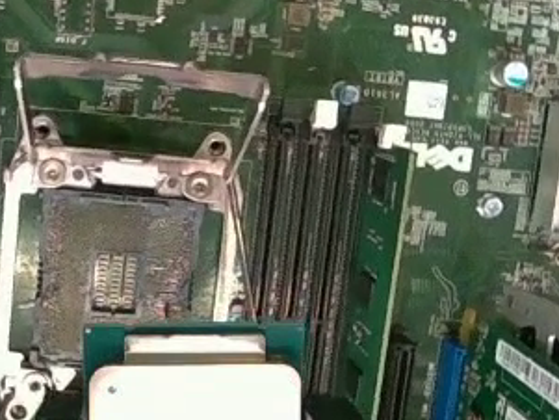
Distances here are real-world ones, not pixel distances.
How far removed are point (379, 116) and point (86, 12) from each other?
0.101 meters

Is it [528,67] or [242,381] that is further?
[528,67]

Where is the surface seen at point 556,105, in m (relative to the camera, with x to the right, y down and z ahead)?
(0.088, -0.035, 0.253)

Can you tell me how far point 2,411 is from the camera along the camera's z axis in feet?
0.768

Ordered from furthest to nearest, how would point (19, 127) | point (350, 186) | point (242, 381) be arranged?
point (350, 186) → point (19, 127) → point (242, 381)

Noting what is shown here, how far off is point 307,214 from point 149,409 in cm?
11.0

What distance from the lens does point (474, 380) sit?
0.251m

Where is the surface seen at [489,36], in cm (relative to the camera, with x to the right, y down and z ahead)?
(6.7, -5.7, 25.0)

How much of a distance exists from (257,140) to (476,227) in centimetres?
8.0

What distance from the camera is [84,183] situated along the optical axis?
22.7cm

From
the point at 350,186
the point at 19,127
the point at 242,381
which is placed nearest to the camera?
the point at 242,381

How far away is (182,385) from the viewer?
15.0 cm

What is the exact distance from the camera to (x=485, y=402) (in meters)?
0.244

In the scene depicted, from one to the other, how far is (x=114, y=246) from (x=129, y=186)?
0.020 meters

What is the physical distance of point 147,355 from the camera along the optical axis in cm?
15.2

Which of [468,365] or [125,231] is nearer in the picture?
[125,231]

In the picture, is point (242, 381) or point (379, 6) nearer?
point (242, 381)

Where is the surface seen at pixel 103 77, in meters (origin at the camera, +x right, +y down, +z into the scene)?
(-0.055, -0.042, 0.224)

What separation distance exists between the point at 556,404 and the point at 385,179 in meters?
0.074

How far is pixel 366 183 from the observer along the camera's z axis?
242 mm

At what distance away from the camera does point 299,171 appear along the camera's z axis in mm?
242

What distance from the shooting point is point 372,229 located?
0.238 metres
